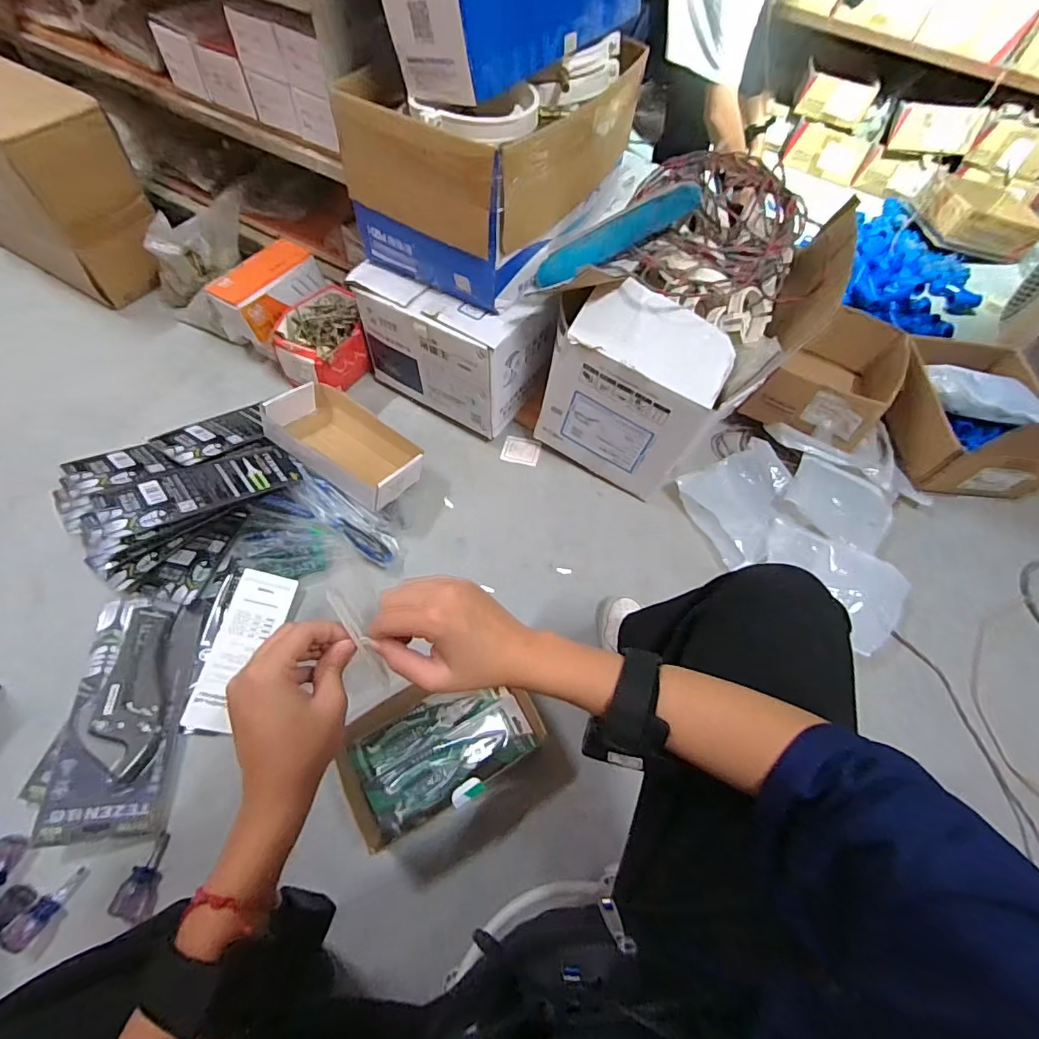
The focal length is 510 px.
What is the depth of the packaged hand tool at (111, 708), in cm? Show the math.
Edge pixels: (119, 600), (95, 840)
Actual size across the line of sight ≈ 32.1 cm
Size in pixels = √((119 − 95)² + (840 − 600)²) = 241 px
Depth = focal length × actual size / size in pixels = 510 × 32.1 / 241 = 67.9 cm
